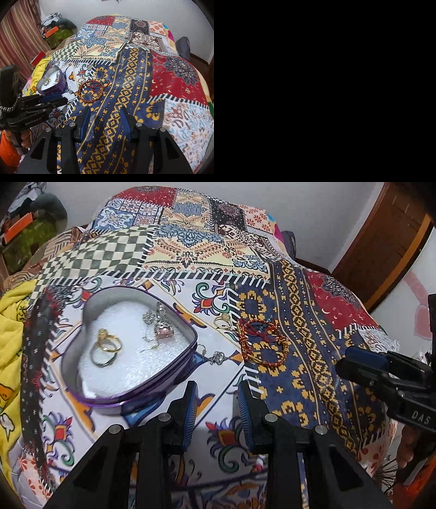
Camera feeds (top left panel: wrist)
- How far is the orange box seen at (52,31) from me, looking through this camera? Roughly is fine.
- About 101cm
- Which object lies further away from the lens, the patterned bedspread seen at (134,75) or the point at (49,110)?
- The patterned bedspread seen at (134,75)
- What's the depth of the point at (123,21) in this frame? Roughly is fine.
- About 48cm
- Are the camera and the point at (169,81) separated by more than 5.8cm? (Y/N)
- Y
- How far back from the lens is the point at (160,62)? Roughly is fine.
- About 17cm
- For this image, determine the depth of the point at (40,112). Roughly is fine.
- About 10cm
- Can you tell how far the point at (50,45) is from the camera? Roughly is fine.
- About 134cm
